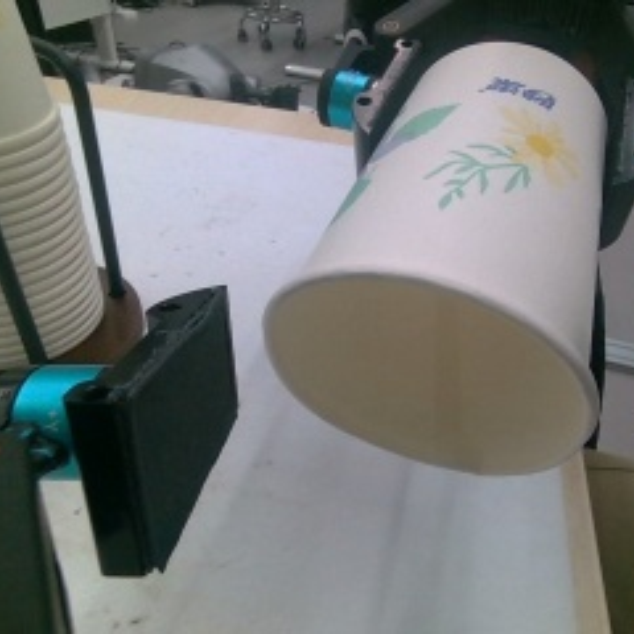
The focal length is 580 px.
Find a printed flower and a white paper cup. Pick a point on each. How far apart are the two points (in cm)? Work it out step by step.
Printed flower: at (534, 138), depth ~ 11.8 cm
White paper cup: at (429, 320), depth ~ 9.7 cm
Gap in the image plane ~ 4.4 cm
Depth gap = 11.8 - 9.7 = 2.1 cm
Total distance = sqrt(gap in the image plane**2 + depth gap**2) = sqrt(4.4**2 + 2.1**2) = 4.9 cm
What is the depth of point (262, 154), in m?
0.477
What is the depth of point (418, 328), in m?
0.099
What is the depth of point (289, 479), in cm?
23.0
